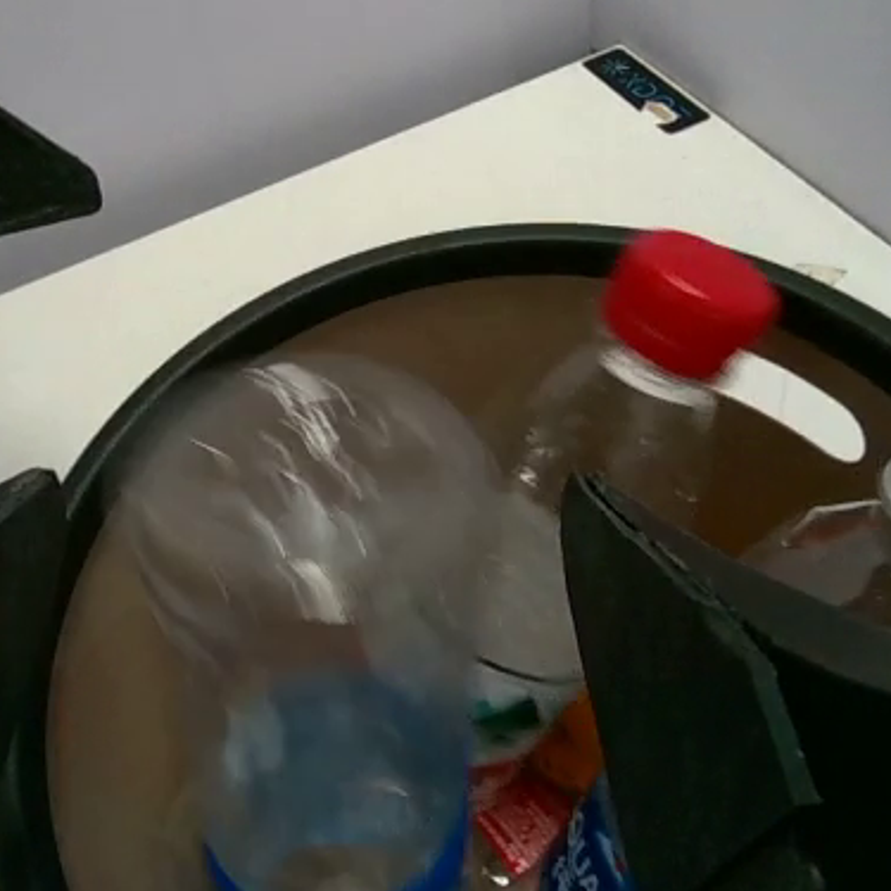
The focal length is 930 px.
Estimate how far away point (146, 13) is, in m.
0.59
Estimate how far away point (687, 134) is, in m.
0.62
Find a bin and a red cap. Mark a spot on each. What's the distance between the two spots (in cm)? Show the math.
Bin: pixel (474, 307), depth ≈ 23.5 cm
Red cap: pixel (685, 300), depth ≈ 17.6 cm
Gap across the image ≈ 3.3 cm
Depth gap = 23.5 − 17.6 = 5.9 cm
Straight-line distance = √(gap across the image² + depth gap²) = √(3.3² + 5.9²) = 6.8 cm
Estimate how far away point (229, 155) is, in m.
0.68
